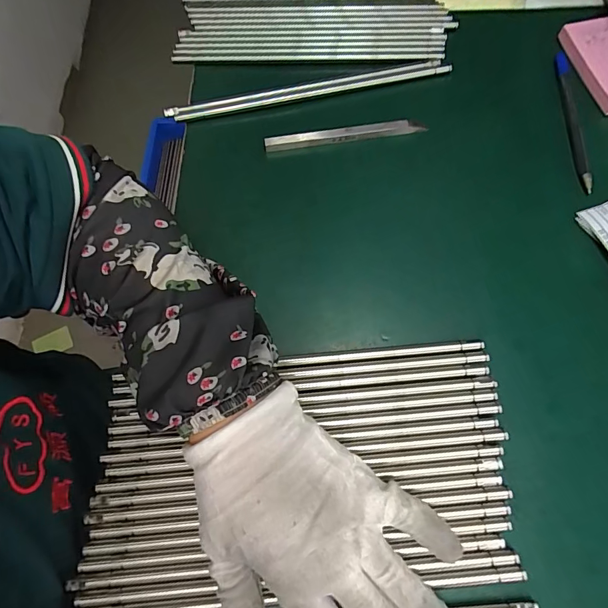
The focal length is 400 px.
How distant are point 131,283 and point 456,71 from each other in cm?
33.2

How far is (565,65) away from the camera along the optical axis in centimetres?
35.3

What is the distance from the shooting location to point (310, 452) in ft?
0.702

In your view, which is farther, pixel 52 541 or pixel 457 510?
pixel 457 510

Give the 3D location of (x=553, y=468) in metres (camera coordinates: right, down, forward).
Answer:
(0.154, 0.101, 0.246)

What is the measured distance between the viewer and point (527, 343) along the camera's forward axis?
276mm

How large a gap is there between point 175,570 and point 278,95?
0.357 meters

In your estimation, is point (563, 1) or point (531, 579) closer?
point (531, 579)

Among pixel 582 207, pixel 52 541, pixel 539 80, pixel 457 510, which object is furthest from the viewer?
pixel 539 80

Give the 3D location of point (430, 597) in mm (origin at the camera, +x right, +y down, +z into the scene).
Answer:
(67, 155, 211)

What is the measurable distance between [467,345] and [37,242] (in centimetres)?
26.3

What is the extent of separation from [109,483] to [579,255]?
1.168 feet

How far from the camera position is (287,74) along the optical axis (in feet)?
1.224

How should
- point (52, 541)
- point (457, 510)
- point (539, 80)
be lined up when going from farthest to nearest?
point (539, 80) > point (457, 510) > point (52, 541)

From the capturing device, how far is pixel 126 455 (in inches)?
9.67

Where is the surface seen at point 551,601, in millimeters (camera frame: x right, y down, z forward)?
(136, 164, 220)

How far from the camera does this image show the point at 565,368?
26.9cm

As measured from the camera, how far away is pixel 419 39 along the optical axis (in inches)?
14.51

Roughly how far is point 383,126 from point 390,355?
192mm

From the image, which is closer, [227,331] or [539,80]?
[227,331]

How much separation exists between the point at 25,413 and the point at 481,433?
0.862 ft

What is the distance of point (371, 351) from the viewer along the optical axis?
0.879ft

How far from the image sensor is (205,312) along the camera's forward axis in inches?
8.44
